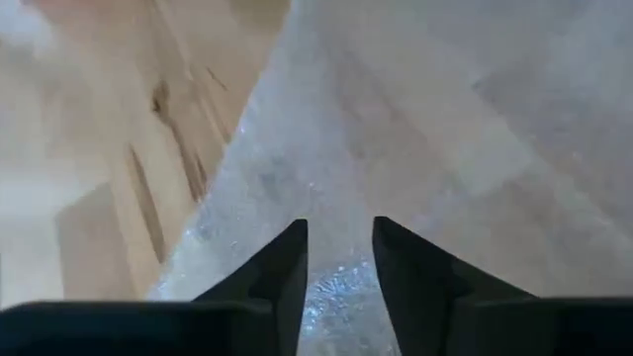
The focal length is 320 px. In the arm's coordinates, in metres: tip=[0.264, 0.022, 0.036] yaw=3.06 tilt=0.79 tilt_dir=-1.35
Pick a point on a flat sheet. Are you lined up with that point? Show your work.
Flat sheet: pixel (326, 169)
Where the gripper would land if it went straight down: (368, 257)
Gap right in the image: about -0.021 m
Gap up in the image: about 0.049 m
Image right, in the arm's axes = (cos(yaw), sin(yaw)) = (cos(3.06), sin(3.06)) = (-0.997, 0.082)
Image up, in the arm's axes = (-sin(yaw), cos(yaw)) = (-0.082, -0.997)
Move = gap right * image right + gap up * image up = -0.021 * (-0.997, 0.082) + 0.049 * (-0.082, -0.997) = (0.017, -0.051) m
Target = tip + move = (0.264, 0.022) + (0.017, -0.051) = (0.281, -0.029) m
Distance to move = sqrt(0.017^2 + (-0.051)^2) = 0.054 m
Lined up (within 0.02 m)? 0.054 >= 0.02, so no
